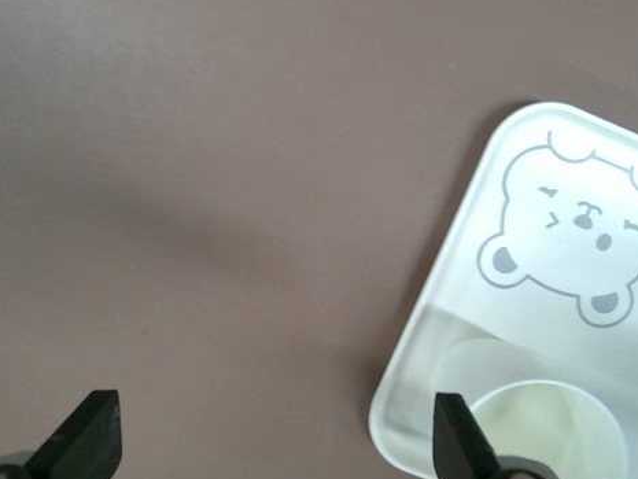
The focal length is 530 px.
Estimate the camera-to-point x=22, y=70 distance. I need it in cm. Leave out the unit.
28.7

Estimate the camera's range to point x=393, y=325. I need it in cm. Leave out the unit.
30.8

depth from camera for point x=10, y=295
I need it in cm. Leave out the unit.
30.6

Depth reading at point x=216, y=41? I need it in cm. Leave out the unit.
28.5

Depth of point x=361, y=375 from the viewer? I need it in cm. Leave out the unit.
31.3

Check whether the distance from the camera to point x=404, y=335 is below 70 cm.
Yes

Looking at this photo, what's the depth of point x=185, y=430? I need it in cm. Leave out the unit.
31.8

